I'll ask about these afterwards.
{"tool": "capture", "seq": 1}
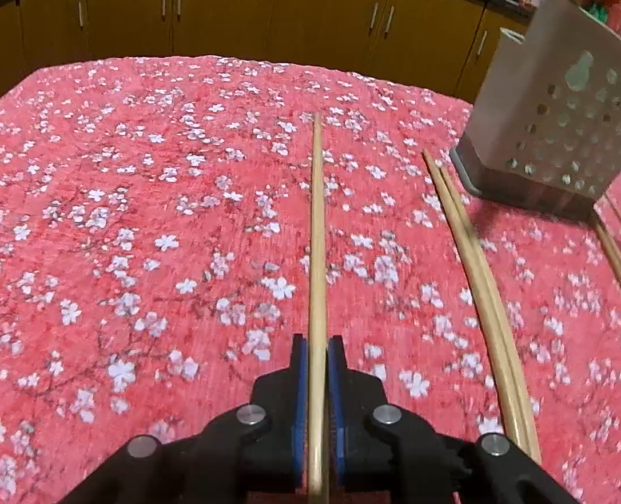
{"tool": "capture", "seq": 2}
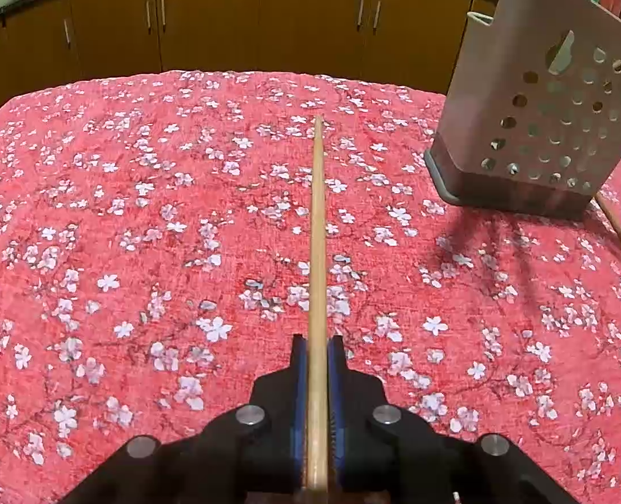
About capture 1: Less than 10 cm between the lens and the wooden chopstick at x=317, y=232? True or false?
False
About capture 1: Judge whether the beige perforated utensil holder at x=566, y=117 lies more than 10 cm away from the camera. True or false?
True
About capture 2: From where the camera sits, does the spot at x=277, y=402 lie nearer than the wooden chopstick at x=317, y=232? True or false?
True
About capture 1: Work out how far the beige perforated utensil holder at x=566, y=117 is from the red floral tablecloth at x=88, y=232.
27.7 cm
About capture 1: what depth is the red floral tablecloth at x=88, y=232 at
15.1 cm
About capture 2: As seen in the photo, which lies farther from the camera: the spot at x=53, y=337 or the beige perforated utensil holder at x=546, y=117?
The beige perforated utensil holder at x=546, y=117
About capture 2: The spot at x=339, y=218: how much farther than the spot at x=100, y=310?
4.9 cm
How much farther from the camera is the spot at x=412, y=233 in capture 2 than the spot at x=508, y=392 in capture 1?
5.7 cm
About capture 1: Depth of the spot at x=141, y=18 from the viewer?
100.0 cm
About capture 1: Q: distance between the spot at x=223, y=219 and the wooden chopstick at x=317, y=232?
4.6 cm
